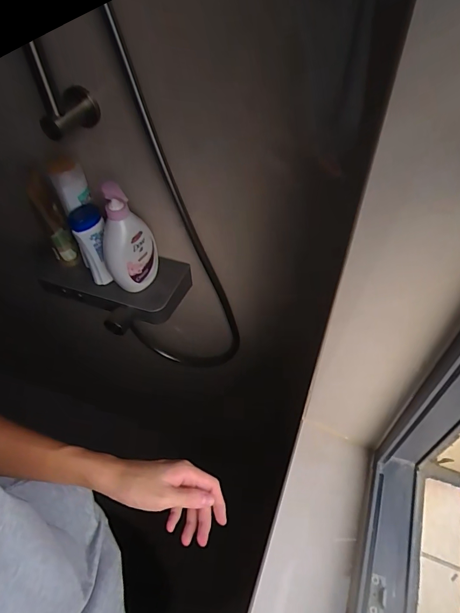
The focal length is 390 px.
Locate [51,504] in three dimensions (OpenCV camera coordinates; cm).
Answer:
(-23.4, 25.9, 50.9)

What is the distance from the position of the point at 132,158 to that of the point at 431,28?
1.733ft

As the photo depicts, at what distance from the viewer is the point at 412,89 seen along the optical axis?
7.59 inches

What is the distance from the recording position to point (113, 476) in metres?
0.460

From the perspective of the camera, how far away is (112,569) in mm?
485

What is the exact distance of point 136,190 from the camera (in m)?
0.686

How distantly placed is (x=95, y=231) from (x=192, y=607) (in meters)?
0.733

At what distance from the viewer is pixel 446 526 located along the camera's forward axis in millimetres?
451

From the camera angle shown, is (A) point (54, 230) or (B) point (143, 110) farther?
(A) point (54, 230)

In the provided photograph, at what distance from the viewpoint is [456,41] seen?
179 millimetres

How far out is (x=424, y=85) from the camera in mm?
188

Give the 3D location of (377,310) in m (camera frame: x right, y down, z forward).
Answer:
(0.124, 0.003, 0.327)

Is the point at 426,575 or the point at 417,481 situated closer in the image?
the point at 426,575

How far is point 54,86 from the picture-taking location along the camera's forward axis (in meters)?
0.548

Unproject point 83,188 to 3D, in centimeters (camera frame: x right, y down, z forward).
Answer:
(-25.2, -20.3, 66.9)

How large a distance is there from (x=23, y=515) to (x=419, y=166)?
39.7 centimetres

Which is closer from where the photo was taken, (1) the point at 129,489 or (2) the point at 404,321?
(2) the point at 404,321

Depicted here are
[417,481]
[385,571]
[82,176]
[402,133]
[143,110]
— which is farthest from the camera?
[82,176]

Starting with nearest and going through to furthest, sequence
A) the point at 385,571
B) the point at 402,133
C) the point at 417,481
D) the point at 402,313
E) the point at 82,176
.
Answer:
the point at 402,133, the point at 402,313, the point at 385,571, the point at 417,481, the point at 82,176

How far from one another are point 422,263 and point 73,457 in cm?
43.2

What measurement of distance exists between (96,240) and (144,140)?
0.649 ft

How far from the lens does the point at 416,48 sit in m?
0.180

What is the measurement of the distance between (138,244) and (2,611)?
1.682ft
